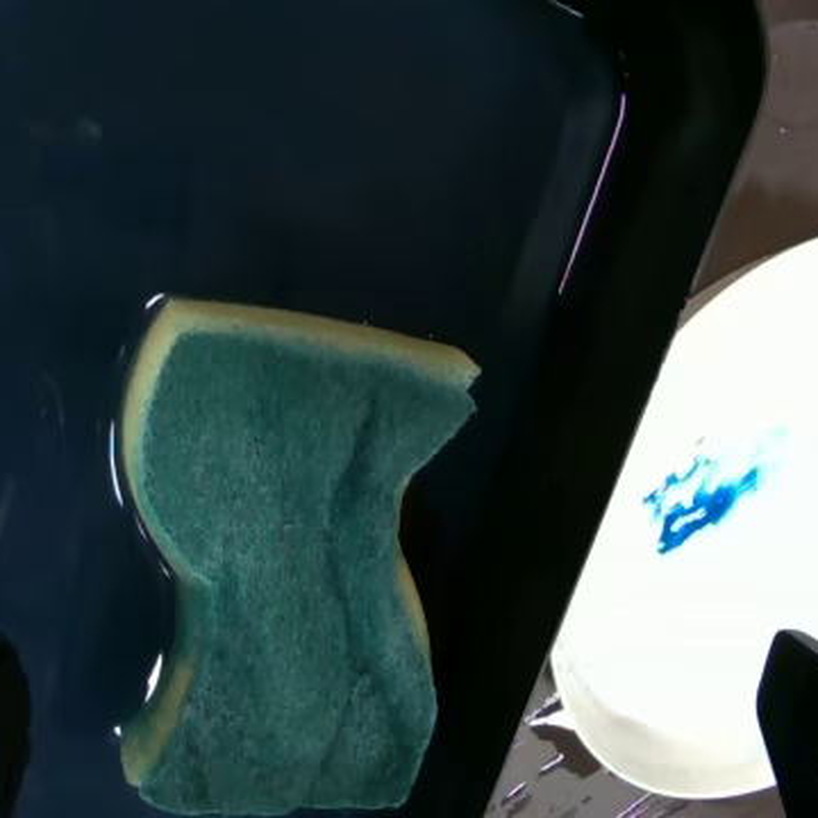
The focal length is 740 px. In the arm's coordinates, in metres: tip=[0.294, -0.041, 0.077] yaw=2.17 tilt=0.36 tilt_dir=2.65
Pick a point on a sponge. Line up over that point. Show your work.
Sponge: at (280, 546)
Going straight down, the gripper lands at: (296, 497)
Error right in the picture ≈ -0.003 m
Error up in the picture ≈ -0.010 m
Picture right, in the arm's axes = (cos(yaw), sin(yaw)) = (cos(2.17), sin(2.17)) = (-0.564, 0.826)
Picture up, in the arm's axes = (-sin(yaw), cos(yaw)) = (-0.826, -0.564)
Move = error right × picture right + error up × picture up = -0.003 × (-0.564, 0.826) + (-0.010) × (-0.826, -0.564) = (0.010, 0.003) m
Goal = tip + move = (0.294, -0.041) + (0.010, 0.003) = (0.304, -0.038) m
Length of the move = √(0.010² + 0.003²) = 0.010 m
Lined up to begin with (within 0.02 m)? 0.010 < 0.02, so yes
